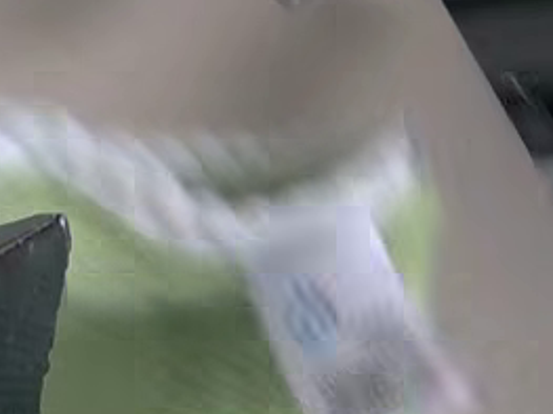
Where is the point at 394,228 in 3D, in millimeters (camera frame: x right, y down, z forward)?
(32, 6, 229)

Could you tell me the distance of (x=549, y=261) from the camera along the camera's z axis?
0.25 m

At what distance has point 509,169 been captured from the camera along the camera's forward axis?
25.7cm

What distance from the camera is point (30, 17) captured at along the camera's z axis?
213mm

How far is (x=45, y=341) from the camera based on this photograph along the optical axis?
0.10 metres

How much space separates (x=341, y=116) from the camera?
0.24m

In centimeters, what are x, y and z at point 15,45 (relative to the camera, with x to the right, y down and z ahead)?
(-6.5, -4.1, 20.5)

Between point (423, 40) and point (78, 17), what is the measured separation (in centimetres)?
11.2

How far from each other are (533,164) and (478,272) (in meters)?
0.05

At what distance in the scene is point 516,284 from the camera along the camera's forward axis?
237 millimetres

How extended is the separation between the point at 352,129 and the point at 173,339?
9.3cm

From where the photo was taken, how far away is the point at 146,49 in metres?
0.22

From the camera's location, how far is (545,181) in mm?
259

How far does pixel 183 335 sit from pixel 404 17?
0.472ft

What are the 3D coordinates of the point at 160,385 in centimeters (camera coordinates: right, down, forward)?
(-2.4, 3.6, 17.0)

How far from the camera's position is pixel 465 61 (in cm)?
27.1
